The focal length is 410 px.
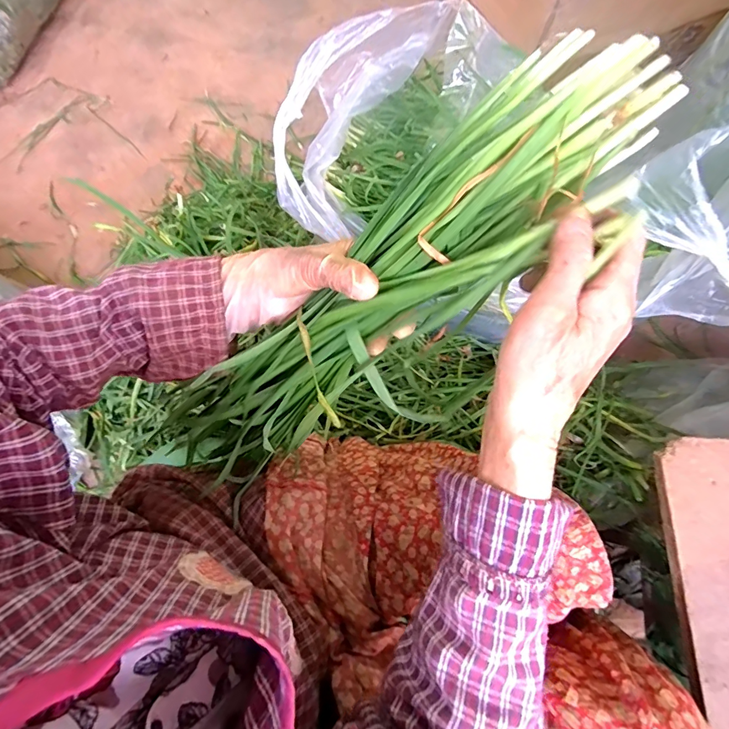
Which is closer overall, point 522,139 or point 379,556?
point 522,139

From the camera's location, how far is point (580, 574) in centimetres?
34.1

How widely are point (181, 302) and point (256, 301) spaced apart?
5.3cm

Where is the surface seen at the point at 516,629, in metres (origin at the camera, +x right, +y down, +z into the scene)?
(0.080, 0.139, 0.216)

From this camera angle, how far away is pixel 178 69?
43.88 inches

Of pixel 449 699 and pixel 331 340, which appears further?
pixel 331 340

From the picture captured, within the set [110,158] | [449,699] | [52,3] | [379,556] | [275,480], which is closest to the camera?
[449,699]

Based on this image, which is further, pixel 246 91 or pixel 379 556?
pixel 246 91

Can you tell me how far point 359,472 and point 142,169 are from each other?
3.253 feet

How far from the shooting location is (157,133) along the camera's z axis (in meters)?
1.056

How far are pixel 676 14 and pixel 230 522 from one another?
134.1 cm

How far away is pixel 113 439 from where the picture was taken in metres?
0.735

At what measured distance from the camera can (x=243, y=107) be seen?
3.646 ft

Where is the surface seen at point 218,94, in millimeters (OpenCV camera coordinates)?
(-389, -720, 1099)

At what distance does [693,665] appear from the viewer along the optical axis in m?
0.356

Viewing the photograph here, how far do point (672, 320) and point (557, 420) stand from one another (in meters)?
0.867

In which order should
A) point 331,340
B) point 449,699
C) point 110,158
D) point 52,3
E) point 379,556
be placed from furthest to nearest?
1. point 52,3
2. point 110,158
3. point 379,556
4. point 331,340
5. point 449,699

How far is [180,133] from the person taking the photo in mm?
1055

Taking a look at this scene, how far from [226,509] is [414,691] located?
0.759 ft

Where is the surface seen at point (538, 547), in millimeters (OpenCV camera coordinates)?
(88, 93, 209)

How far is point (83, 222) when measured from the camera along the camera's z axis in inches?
38.34

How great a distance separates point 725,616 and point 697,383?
0.413 meters

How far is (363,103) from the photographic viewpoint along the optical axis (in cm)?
58.2
